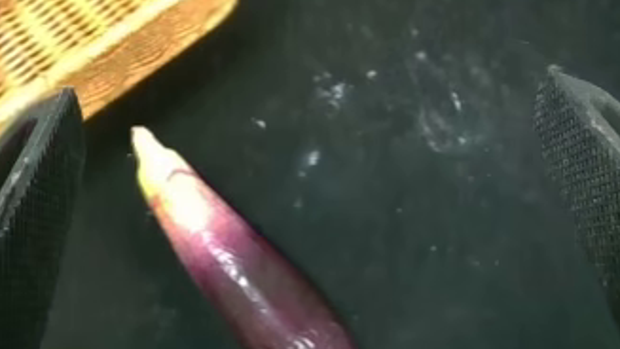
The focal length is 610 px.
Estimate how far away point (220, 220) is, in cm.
29.9
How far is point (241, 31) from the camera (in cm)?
37.6
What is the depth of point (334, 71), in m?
0.376
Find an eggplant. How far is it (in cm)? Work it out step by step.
Pixel: (264, 296)
Edges: (207, 299), (269, 245)
Apparent span = √((269 - 207)² + (299 - 245)²) = 82 px
True span ≈ 3.9 cm
Depth = focal length · true span / apparent span = 610 · 3.9 / 82 = 29.0 cm
